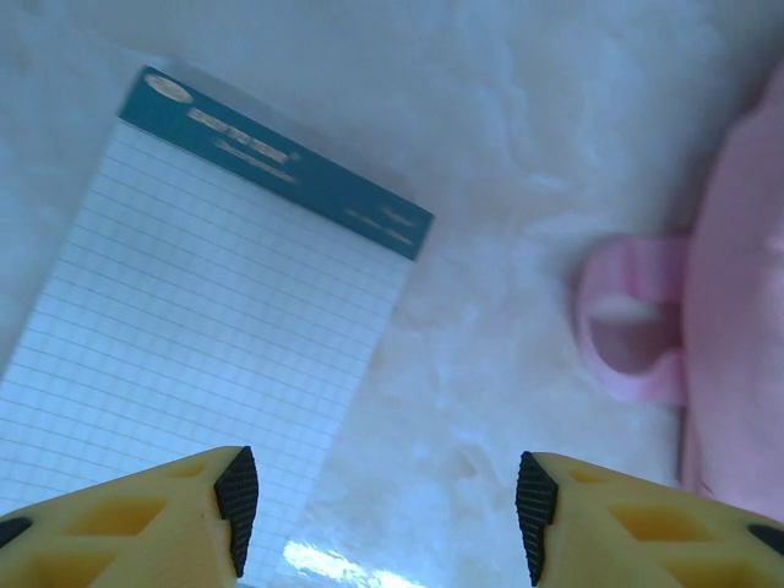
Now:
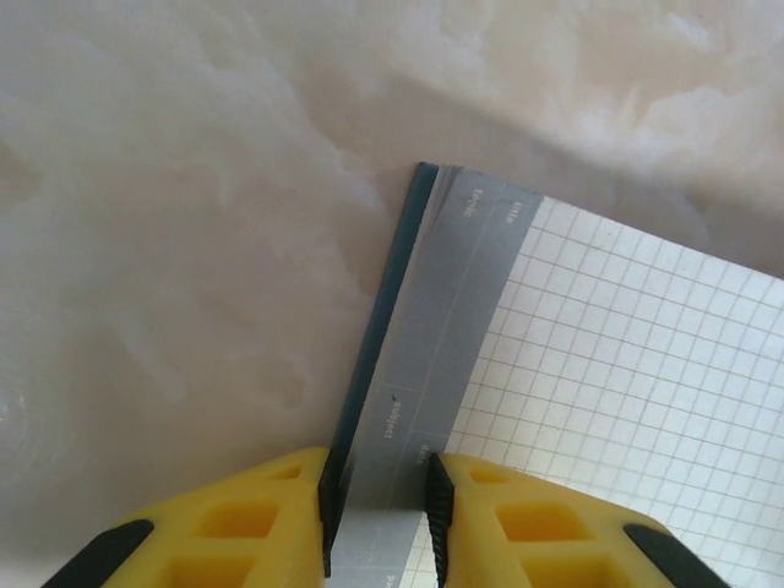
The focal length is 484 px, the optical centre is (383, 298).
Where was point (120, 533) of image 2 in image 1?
on the gripper
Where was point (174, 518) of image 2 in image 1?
on the gripper
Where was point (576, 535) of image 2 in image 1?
on the gripper
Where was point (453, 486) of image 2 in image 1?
on the gripper
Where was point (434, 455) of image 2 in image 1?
on the gripper
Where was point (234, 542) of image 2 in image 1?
on the gripper
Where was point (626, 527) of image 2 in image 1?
on the gripper
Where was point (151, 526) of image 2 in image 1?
on the gripper
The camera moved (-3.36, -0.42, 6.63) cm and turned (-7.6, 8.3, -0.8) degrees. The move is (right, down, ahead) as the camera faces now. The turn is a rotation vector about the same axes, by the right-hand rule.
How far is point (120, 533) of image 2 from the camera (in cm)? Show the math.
In image 1: it moves with the camera, so can't triangulate
Estimated depth ≈ 6.2 cm
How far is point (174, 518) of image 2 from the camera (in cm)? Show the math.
In image 1: it moves with the camera, so can't triangulate
Estimated depth ≈ 6.5 cm
